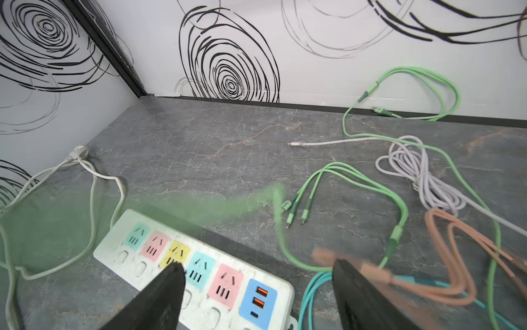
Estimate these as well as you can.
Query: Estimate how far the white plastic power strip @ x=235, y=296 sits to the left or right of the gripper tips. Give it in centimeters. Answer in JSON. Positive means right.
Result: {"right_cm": -2.3}
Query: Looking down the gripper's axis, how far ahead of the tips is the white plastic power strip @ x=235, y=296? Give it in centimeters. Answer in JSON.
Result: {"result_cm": 6.0}
